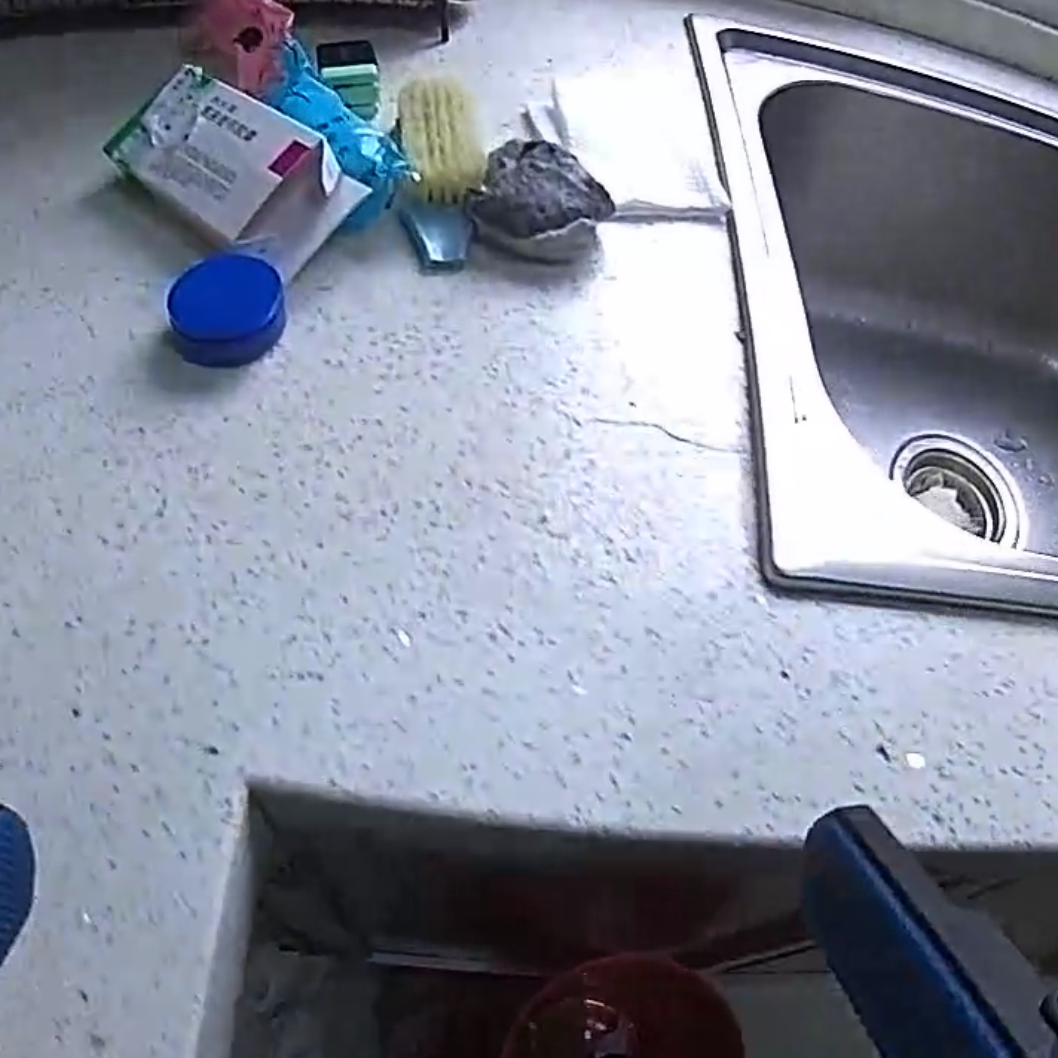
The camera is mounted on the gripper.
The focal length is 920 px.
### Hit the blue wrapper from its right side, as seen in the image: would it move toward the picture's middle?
no

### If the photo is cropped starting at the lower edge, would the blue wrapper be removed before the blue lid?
no

